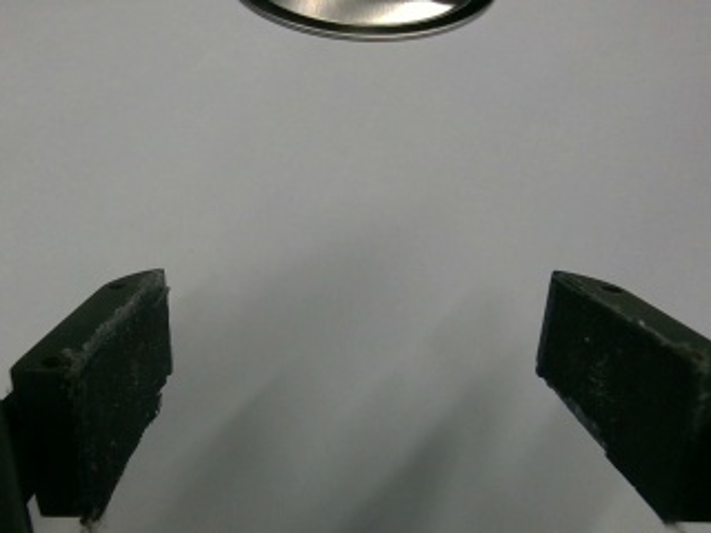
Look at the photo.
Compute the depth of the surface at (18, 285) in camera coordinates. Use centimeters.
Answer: 14.3 centimeters
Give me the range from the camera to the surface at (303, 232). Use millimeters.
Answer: 164 millimeters
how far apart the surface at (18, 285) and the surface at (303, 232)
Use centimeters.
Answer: 9.2 centimeters
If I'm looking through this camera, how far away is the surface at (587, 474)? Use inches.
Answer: 5.1 inches
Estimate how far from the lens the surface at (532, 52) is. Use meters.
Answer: 0.234 meters
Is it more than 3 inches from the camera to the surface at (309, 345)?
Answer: Yes
